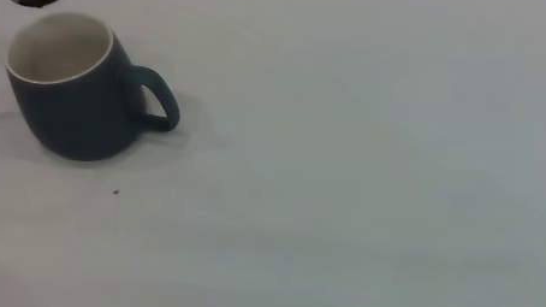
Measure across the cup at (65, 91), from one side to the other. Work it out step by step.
Physical size: about 9.0 cm
Edge pixels: (22, 112), (131, 62)
Size in pixels = sqrt((131 - 22)^2 + (112 - 62)^2) = 120 px
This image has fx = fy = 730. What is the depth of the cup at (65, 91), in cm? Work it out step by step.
Depth = focal length * physical size / size in pixels = 730 * 9.0 / 120 = 54.8 cm
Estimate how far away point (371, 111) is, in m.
0.64
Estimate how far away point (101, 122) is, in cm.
57.4
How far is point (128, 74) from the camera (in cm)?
56.6
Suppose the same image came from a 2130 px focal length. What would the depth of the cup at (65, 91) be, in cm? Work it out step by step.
Depth = focal length * physical size / size in pixels = 2130 * 9.0 / 120 = 159.8 cm
